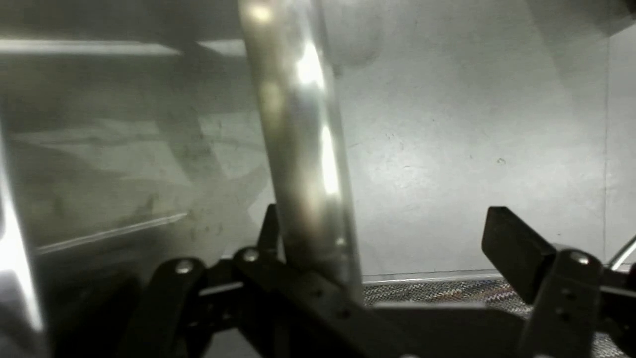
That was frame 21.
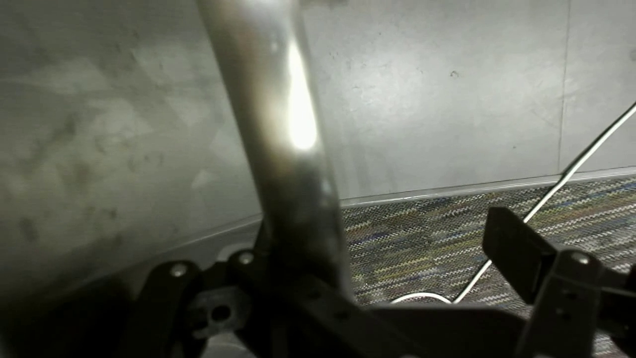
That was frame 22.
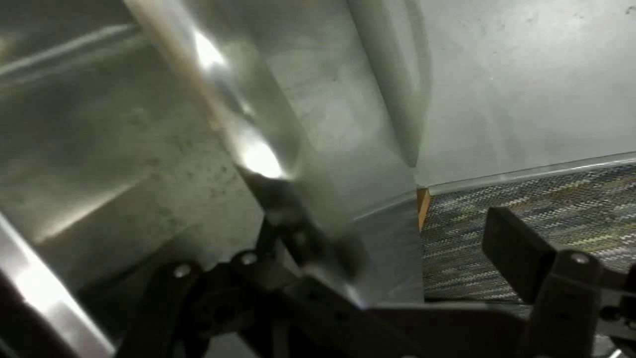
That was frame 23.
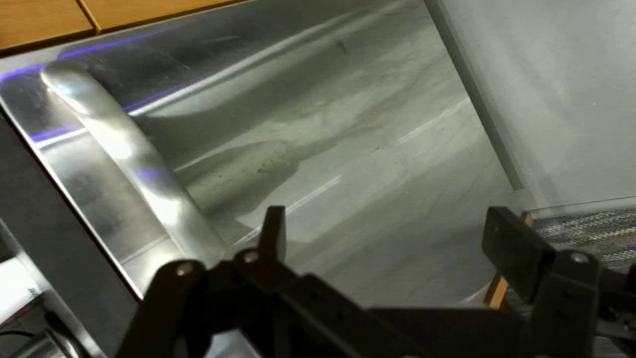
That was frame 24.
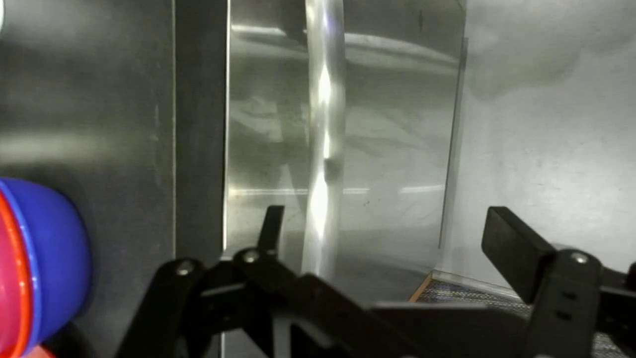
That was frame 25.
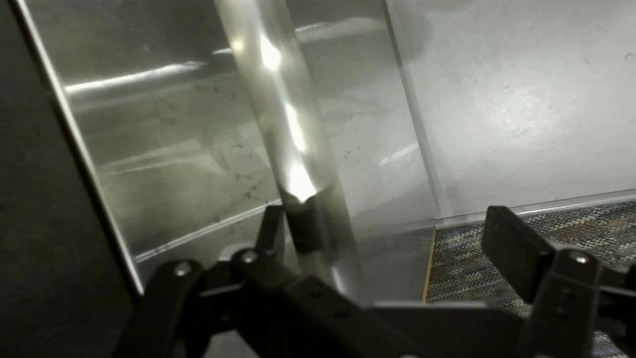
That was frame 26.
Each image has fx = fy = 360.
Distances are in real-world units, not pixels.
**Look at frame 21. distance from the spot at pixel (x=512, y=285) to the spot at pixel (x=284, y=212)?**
Best guess: 9.1 cm.

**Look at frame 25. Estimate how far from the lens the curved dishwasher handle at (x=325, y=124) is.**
About 24.5 cm from the camera.

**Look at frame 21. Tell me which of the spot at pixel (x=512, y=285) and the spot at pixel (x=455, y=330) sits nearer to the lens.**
Should be the spot at pixel (x=455, y=330).

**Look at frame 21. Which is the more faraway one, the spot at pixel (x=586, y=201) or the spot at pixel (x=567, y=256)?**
That would be the spot at pixel (x=586, y=201).

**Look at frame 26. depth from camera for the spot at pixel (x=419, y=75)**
I'd say 83.9 cm.

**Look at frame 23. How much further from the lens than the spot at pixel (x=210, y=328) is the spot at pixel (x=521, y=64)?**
by 61.2 cm

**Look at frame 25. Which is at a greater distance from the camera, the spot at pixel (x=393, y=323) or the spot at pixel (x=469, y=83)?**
That's the spot at pixel (x=469, y=83).

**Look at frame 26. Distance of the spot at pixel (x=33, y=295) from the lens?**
The spot at pixel (x=33, y=295) sits about 9.9 cm away.

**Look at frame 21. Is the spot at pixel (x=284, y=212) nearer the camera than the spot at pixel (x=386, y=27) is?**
yes

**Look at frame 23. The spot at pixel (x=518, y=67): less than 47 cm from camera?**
no

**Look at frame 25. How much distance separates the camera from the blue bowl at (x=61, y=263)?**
Close to 24.9 cm.

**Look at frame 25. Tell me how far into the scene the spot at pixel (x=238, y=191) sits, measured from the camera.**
Approximately 26.4 cm.

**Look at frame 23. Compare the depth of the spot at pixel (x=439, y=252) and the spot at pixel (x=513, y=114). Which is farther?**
My answer is the spot at pixel (x=439, y=252).

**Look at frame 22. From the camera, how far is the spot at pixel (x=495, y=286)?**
101.7 cm from the camera.

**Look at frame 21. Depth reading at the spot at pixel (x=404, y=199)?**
88.5 cm, roughly.

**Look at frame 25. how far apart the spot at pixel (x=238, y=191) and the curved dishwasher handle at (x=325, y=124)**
Roughly 8.0 cm in a straight line.

